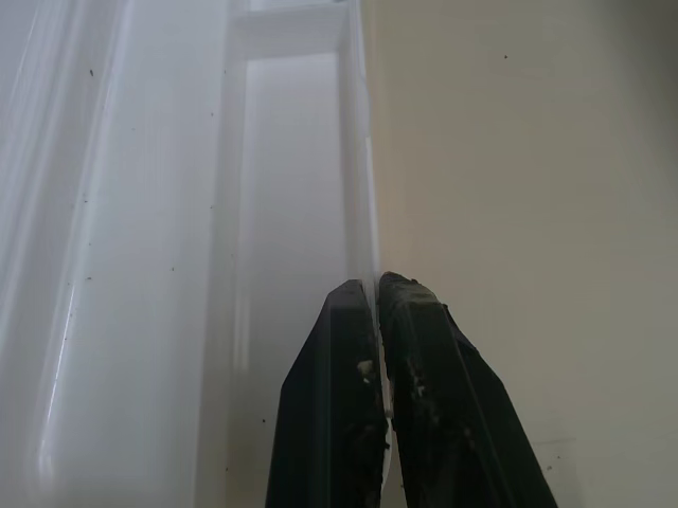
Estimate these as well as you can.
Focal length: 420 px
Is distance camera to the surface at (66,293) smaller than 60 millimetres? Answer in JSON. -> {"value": false}
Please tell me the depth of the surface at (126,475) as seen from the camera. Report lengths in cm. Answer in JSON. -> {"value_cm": 9.5}
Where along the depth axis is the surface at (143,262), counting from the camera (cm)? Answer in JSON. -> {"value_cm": 11.1}
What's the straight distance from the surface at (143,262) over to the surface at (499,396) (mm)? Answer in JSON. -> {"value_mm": 92}
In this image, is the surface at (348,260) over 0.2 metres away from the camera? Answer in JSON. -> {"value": false}
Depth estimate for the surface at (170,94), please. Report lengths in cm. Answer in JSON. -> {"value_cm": 12.7}
